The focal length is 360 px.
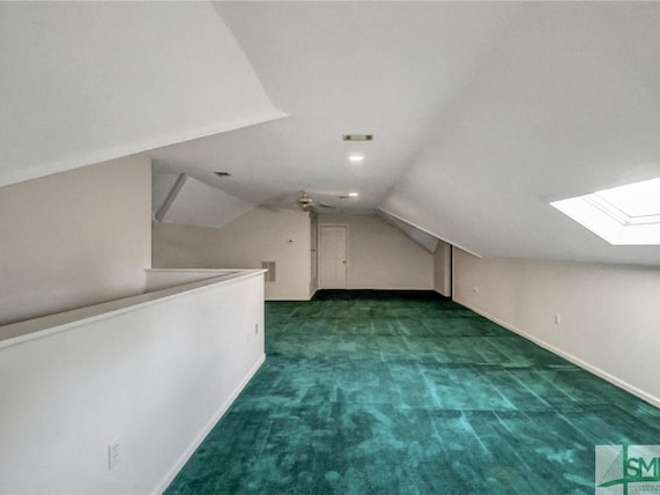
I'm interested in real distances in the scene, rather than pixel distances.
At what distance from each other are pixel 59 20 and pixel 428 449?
9.21 feet

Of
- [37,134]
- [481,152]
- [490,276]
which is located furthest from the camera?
[490,276]

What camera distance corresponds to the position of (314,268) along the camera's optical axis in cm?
985

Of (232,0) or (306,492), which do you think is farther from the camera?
(306,492)

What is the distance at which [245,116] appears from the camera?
7.98 feet

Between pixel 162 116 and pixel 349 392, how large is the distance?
2.63 meters

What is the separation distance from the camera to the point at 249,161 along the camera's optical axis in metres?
3.96

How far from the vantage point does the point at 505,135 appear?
7.32 ft

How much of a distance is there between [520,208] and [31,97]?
3.44 metres

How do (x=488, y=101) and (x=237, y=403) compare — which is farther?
(x=237, y=403)

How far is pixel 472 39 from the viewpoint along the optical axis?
1.55 metres

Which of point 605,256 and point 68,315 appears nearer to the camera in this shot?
point 68,315

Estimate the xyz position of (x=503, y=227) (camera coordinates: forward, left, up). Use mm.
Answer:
(4021, -1999, 233)

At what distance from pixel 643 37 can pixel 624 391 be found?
3.26 metres

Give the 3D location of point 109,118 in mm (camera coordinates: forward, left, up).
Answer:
(1765, 1061, 621)

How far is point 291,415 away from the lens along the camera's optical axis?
280 cm

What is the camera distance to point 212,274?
4.02m

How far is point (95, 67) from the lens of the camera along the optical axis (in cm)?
145

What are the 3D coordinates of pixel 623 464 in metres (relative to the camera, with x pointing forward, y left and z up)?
(2.11, -1.80, -1.33)

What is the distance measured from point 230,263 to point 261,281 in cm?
470

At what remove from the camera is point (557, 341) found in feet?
14.0

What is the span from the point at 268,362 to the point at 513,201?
3.09m

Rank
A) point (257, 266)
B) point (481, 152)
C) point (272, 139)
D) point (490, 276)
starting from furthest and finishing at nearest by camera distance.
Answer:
point (257, 266) → point (490, 276) → point (272, 139) → point (481, 152)
